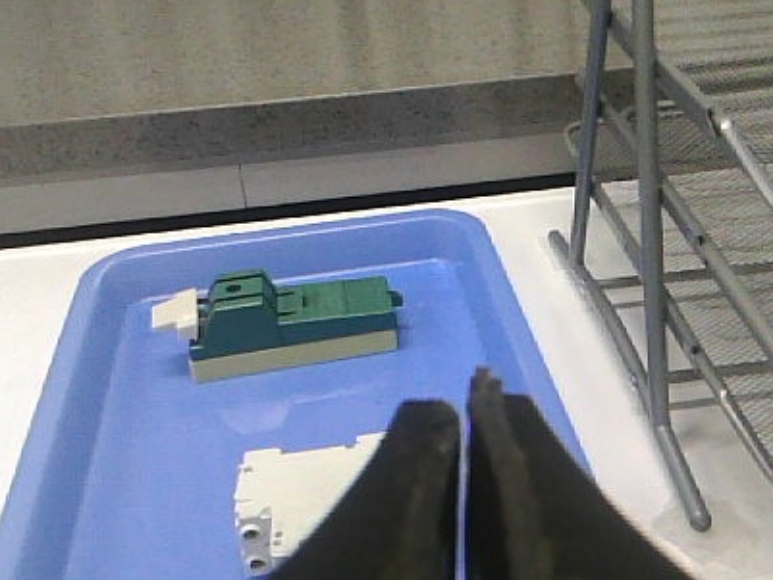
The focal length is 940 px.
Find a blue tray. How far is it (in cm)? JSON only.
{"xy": [110, 561], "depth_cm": 43.3}
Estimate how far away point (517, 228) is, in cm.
69.0
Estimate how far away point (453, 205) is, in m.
0.728
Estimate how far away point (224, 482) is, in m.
0.473
